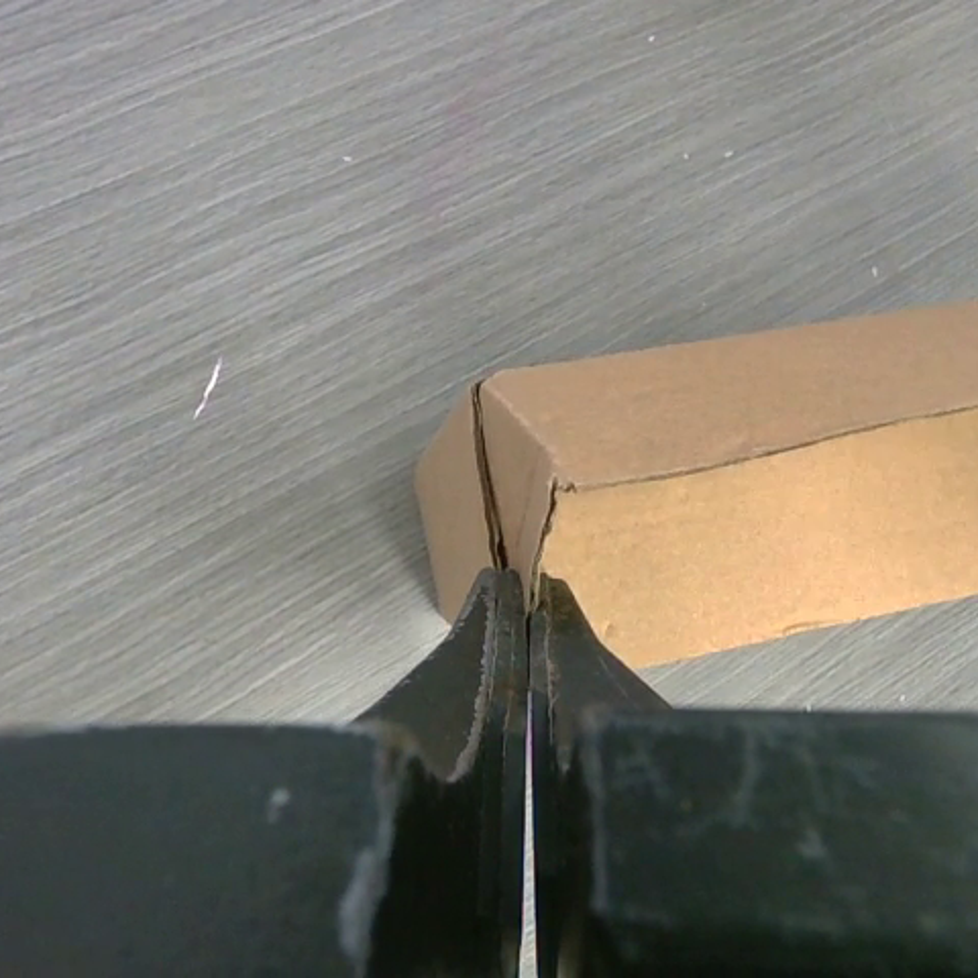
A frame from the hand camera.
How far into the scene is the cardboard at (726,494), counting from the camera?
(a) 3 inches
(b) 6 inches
(b) 6 inches
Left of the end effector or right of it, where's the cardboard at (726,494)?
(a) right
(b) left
(a) right
